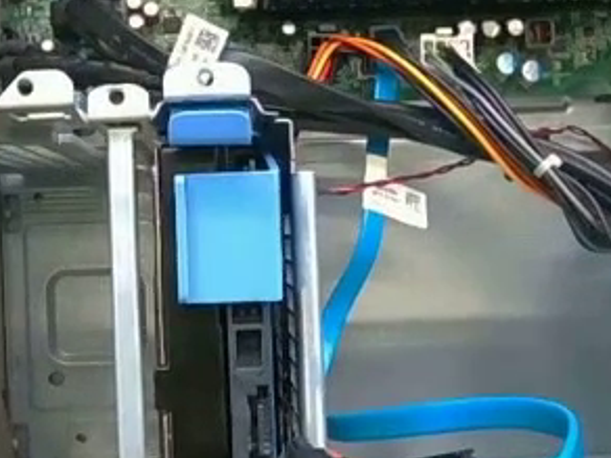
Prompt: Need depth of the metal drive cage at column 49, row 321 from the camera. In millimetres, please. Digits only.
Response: 316

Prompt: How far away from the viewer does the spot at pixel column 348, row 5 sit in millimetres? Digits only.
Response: 299

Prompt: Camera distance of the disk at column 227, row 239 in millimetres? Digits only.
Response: 167

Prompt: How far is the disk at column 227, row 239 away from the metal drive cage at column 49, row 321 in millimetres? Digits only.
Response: 174

